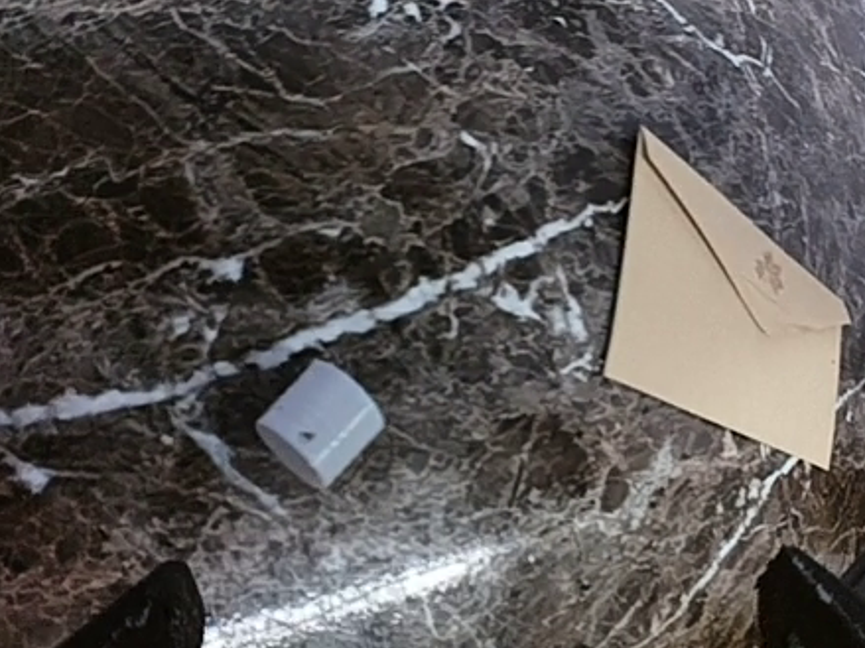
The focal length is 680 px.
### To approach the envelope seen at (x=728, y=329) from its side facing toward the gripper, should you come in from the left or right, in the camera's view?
left

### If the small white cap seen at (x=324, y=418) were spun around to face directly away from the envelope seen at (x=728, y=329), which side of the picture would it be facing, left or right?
left

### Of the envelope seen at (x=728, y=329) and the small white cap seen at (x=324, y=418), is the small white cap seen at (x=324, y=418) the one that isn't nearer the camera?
no

